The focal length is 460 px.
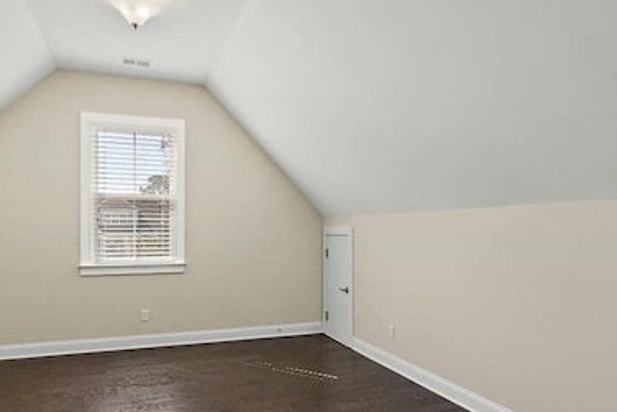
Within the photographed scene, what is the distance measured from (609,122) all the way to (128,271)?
415 centimetres

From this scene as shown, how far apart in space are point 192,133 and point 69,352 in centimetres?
249

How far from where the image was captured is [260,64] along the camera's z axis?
12.2ft

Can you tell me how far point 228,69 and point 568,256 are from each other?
3096 millimetres

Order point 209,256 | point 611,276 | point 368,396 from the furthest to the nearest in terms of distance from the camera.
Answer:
point 209,256
point 368,396
point 611,276

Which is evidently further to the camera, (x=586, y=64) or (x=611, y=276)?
(x=611, y=276)

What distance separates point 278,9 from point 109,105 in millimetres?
2396

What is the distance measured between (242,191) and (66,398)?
8.64 ft

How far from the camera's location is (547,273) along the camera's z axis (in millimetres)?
2499

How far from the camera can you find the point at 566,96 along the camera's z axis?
1.96 metres

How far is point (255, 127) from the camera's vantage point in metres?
4.78

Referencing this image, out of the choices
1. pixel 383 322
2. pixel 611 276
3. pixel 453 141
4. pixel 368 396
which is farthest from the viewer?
pixel 383 322

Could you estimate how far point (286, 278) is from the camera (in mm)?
5144

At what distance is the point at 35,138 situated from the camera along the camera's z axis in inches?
172

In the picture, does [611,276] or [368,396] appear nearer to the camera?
[611,276]

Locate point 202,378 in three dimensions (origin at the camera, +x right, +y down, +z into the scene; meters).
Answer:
(-0.86, 1.41, 3.60)

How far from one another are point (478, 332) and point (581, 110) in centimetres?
158

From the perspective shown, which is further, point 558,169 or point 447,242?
point 447,242

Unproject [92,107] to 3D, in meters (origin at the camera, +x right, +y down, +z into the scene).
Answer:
(-2.09, -0.93, 4.54)

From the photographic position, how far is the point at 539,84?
6.61 ft

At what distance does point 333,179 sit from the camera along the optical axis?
4332 millimetres

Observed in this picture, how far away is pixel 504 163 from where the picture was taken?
2535 mm

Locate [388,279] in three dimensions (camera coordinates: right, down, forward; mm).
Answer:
(703, 668, 4025)
